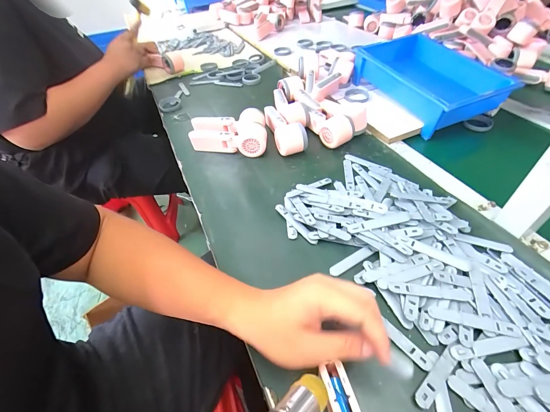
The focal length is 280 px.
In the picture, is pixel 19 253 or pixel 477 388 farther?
pixel 477 388

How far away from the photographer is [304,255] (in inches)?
16.48

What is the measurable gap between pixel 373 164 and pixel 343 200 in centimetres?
13.3

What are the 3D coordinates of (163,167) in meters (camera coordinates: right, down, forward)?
(-0.405, -0.140, 1.007)

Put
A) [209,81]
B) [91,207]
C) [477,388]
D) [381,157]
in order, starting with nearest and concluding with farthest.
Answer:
[477,388] < [91,207] < [381,157] < [209,81]

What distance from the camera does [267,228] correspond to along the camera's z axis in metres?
0.45

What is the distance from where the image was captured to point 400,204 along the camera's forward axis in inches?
17.42

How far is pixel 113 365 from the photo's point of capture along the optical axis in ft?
1.24

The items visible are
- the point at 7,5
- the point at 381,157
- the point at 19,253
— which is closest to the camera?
the point at 19,253

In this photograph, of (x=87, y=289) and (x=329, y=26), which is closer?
(x=329, y=26)

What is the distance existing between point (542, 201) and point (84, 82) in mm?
1068

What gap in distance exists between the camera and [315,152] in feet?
1.90

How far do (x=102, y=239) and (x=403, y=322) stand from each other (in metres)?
0.38

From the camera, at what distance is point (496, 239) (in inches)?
15.98

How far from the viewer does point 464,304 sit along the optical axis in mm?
334

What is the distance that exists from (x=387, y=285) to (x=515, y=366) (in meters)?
0.14

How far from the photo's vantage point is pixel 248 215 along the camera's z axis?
473mm

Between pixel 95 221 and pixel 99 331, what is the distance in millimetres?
234

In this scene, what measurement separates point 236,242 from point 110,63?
0.76 meters

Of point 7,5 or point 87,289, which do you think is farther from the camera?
point 87,289

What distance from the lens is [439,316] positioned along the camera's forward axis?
328 millimetres

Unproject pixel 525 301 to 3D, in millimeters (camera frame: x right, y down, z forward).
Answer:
(308, 117, 340)

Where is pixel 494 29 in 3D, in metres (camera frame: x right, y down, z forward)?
(0.628, -0.505, 0.792)
